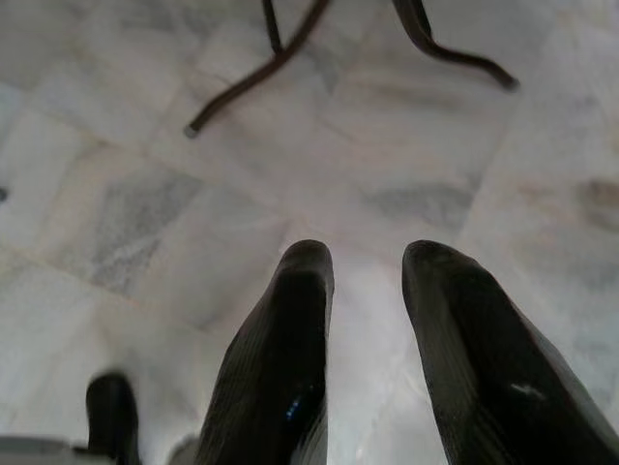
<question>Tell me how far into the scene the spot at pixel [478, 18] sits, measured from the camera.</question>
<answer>roughly 85.4 cm</answer>
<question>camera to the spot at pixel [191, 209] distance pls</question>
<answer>roughly 71.9 cm</answer>
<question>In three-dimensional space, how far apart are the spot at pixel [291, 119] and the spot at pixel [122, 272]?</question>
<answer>roughly 42.8 cm</answer>
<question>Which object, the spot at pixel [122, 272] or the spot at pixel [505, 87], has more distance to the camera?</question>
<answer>the spot at pixel [505, 87]</answer>
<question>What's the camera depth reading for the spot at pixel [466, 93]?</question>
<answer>roughly 81.2 cm</answer>
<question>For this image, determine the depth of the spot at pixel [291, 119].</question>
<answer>roughly 78.0 cm</answer>
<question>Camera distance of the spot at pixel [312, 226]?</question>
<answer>roughly 70.6 cm</answer>
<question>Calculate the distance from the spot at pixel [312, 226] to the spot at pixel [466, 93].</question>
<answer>roughly 43.8 cm</answer>
